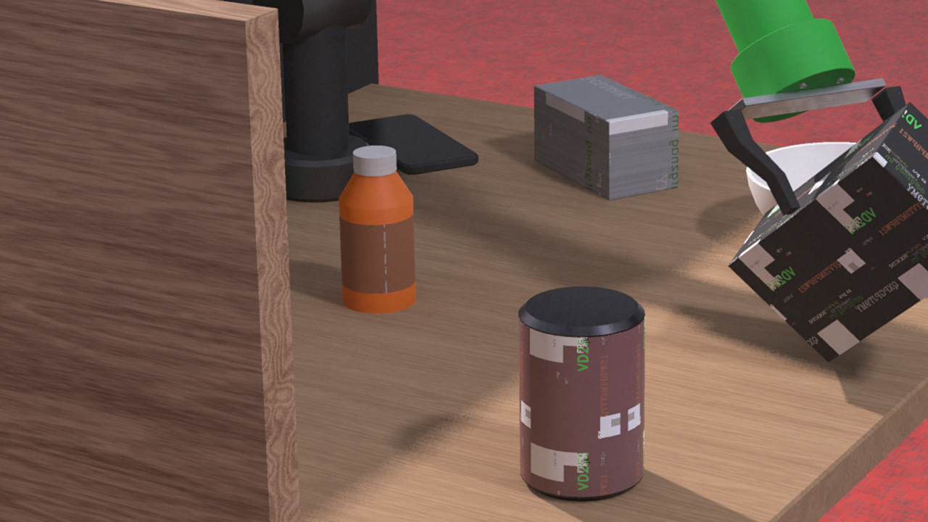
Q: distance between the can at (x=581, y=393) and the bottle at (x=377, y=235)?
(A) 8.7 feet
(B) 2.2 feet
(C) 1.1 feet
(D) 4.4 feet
(C)
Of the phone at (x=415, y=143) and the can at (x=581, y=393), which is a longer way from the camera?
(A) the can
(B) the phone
(B)
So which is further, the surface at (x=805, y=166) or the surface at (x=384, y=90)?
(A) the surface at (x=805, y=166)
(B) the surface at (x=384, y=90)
(B)
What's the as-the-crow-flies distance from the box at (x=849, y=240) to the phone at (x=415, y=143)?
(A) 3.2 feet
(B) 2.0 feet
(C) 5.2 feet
(B)
